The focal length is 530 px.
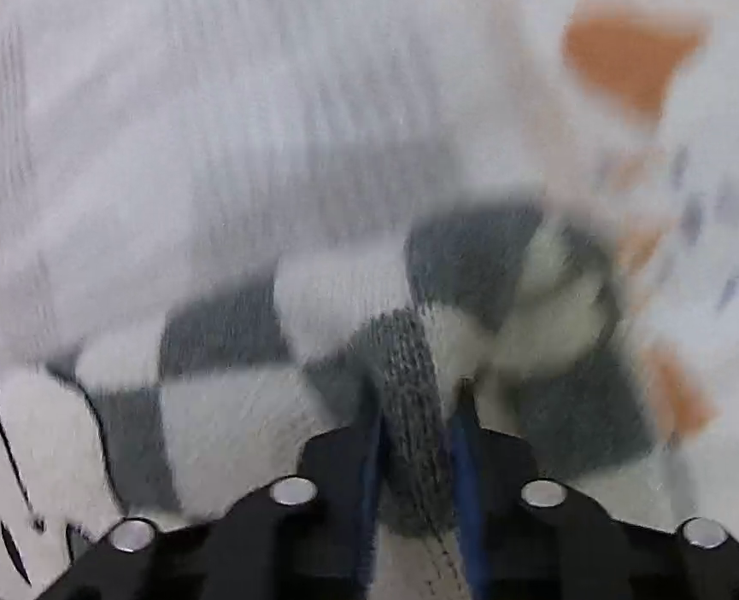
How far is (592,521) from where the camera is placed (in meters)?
0.07

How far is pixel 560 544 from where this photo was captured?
0.07 meters

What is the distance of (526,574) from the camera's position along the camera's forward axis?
67mm

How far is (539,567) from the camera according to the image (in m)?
0.07

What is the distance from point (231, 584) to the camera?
6.5 cm

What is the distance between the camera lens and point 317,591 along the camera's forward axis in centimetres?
7.1

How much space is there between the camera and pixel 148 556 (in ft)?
0.23

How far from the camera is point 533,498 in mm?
81
